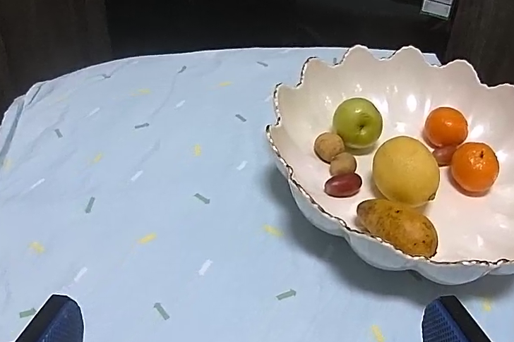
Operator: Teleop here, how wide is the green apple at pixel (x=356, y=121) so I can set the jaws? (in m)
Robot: Maybe 0.047 metres.
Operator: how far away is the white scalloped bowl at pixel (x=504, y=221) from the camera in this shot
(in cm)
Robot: Roughly 34.1 centimetres.
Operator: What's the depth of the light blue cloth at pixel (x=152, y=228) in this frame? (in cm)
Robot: Estimated at 34.4 centimetres.
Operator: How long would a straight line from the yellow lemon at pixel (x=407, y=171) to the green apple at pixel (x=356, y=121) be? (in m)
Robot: 0.077 metres or so.
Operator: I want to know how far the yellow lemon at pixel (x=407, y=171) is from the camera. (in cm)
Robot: I'd estimate 32.9 centimetres.
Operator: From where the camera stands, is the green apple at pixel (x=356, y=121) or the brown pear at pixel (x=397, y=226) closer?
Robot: The brown pear, by the look of it.
